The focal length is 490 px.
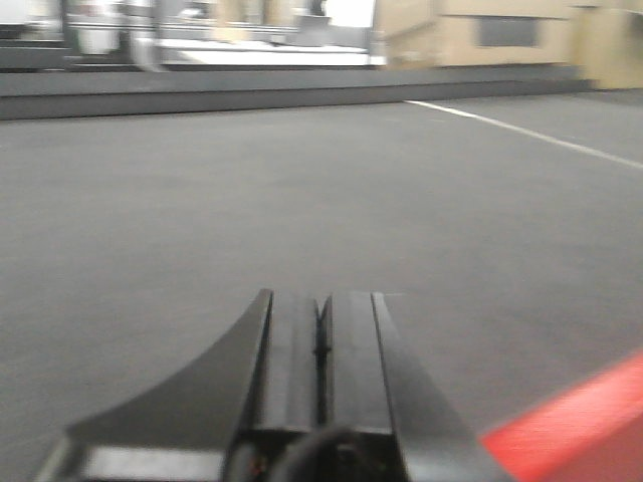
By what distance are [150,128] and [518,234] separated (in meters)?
0.65

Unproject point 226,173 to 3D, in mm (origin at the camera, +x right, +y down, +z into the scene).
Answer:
(-116, -60, 678)

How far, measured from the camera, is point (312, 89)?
110.6 centimetres

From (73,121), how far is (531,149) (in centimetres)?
83.1

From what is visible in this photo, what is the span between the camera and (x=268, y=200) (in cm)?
59.3

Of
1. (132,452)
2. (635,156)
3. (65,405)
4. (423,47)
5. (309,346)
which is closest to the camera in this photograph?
(132,452)

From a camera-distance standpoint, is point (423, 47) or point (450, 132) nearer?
point (450, 132)

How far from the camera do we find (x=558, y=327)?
1.204 feet

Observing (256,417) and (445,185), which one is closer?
(256,417)

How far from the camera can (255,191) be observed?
62.1cm

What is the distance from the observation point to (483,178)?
69.9 centimetres

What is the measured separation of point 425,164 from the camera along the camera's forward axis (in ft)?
2.49

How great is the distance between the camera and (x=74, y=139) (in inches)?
31.84

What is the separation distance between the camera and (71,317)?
0.36 meters

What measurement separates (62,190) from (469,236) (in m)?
0.47

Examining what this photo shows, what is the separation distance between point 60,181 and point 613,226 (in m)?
0.66

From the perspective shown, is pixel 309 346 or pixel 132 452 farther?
pixel 309 346

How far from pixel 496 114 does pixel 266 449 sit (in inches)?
45.18

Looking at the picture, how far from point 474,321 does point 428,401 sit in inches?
12.16

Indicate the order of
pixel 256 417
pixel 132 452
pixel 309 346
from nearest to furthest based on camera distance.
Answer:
pixel 132 452 → pixel 256 417 → pixel 309 346

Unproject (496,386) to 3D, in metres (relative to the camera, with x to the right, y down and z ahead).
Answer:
(0.114, 0.105, 0.306)

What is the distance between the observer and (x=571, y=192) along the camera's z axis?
65.5 cm

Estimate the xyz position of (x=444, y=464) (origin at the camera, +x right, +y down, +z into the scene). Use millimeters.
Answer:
(17, 33, 65)
